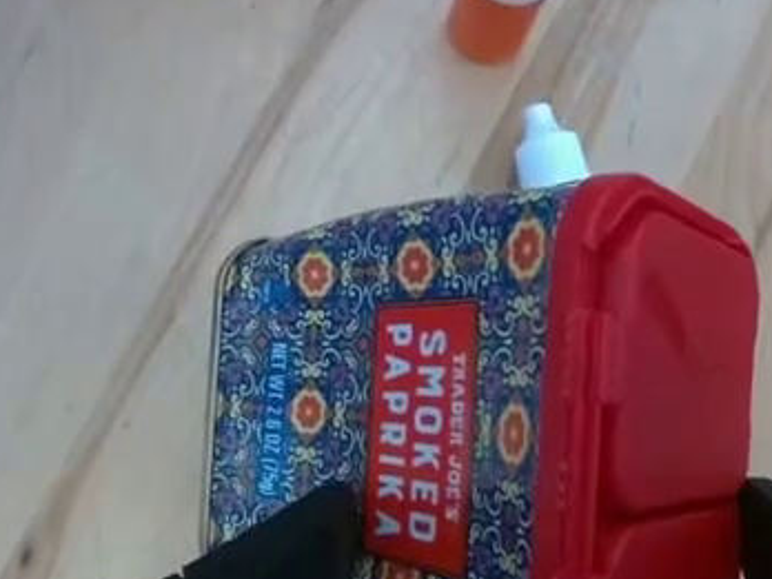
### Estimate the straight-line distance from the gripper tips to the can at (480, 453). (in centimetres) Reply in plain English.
Distance from the claw tips to the can at (480, 453) is estimated at 2.3 centimetres.

